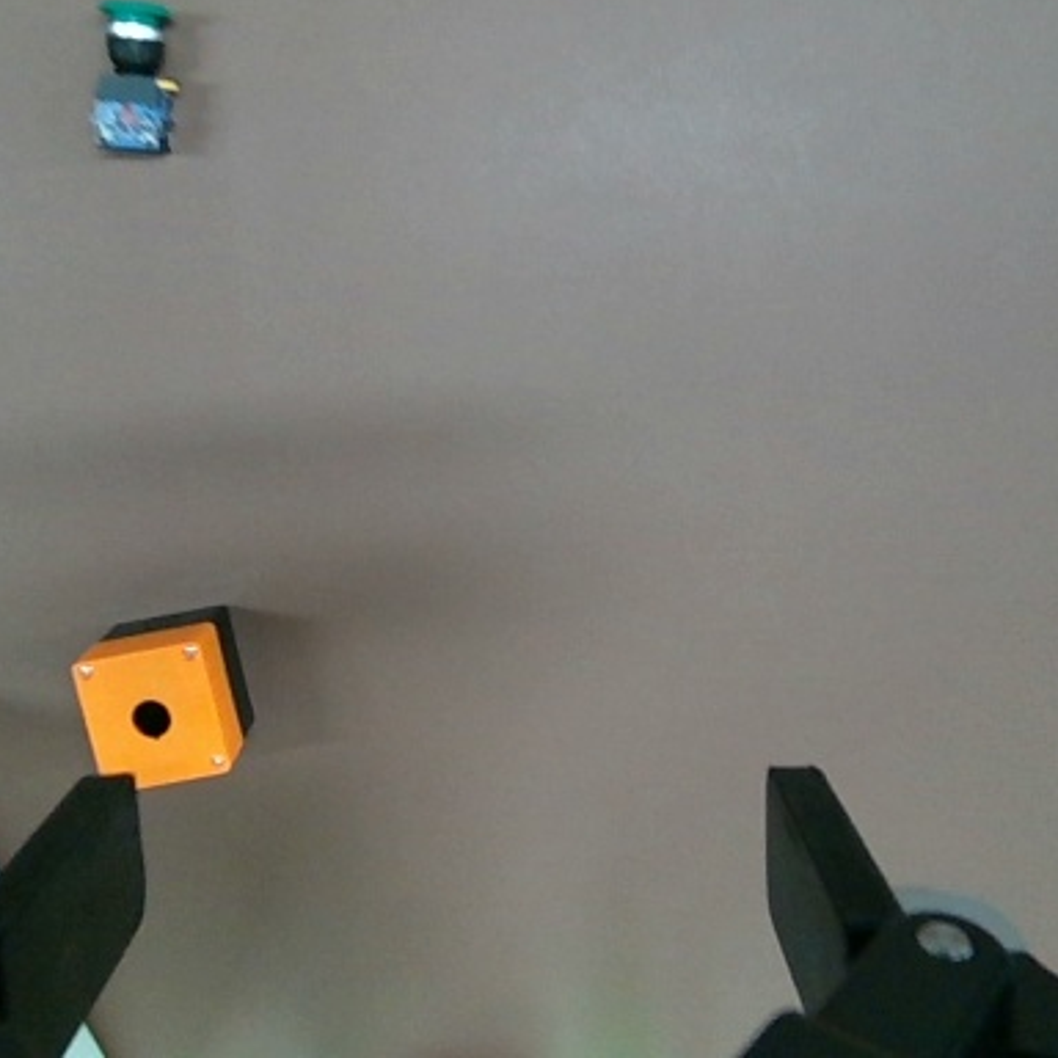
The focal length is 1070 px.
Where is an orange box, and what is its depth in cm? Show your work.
Pixel: (166, 706)
Edges: (86, 720), (244, 682)
Size in the image = √((244 - 86)² + (720 - 682)²) = 163 px
Actual size ≈ 8.7 cm
Depth = focal length · actual size / size in the image = 1070 · 8.7 / 163 = 57.1 cm
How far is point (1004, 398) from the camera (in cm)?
62.9
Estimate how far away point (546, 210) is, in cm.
60.7
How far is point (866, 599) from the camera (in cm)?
64.6
